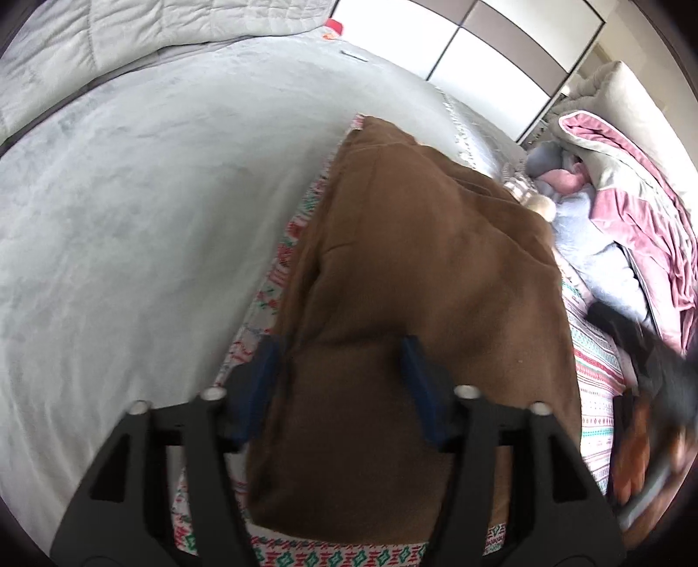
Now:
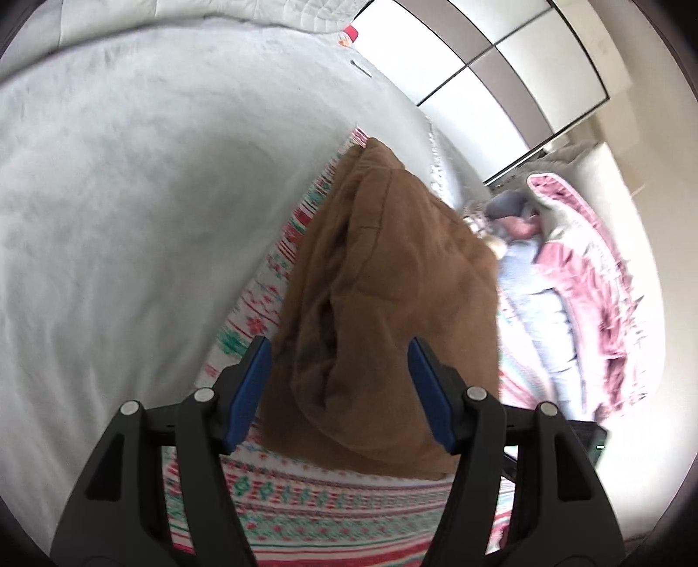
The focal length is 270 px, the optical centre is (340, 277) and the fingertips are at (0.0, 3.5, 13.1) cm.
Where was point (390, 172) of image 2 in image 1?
[377, 154]
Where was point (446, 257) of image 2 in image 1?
[478, 242]
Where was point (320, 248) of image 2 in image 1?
[299, 275]
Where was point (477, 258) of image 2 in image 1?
[521, 231]
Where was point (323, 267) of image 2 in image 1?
[302, 299]
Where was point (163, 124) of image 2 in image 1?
[127, 174]
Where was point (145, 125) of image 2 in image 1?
[108, 182]
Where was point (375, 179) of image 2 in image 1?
[355, 165]
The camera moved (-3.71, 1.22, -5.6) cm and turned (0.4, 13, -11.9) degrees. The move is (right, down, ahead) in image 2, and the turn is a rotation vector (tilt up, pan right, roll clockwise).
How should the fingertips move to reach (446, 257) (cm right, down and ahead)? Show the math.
Same point in image 1: (478, 242)
Lens distortion: too large to triangulate
Estimated depth ≈ 23.9 cm
Right of the camera ≈ 10.0 cm
Down from the camera ≈ -1.9 cm
Offset = (right, down, depth) - fingertips = (10.0, -1.9, 23.9) - (0.0, 3.5, 13.1) = (10.0, -5.4, 10.8) cm
Between the fingers? no
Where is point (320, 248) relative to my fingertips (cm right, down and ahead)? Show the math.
Same point in image 1: (299, 275)
Lens distortion: small
With the camera's turn undone = (299, 275) rotated by (-0.4, -13, 11.9) degrees = (235, 261)
Shift in x = 235 - 320 = -85 px
Pixels from centre = 235 - 340 = -105 px
Depth = (focal length × move right - pixels from centre × move ahead) / shift = (270 × (-3.71) - (-105) × (-5.6)) / (-85) = (-1001.7 - 588) / (-85) = -1589.7 / (-85) = 18.7 cm
Right of the camera = (x - centre x) × depth / focal length = (320 - 340) × 18.7 / 270 = -1.4 cm
Down from the camera = (y - centre y) × depth / focal length = (248 - 277) × 18.7 / 270 = -2.0 cm
Offset = (right, down, depth) - fingertips = (-1.4, -2.0, 18.7) - (0.0, 3.5, 13.1) = (-1.4, -5.5, 5.6) cm
Between the fingers? no
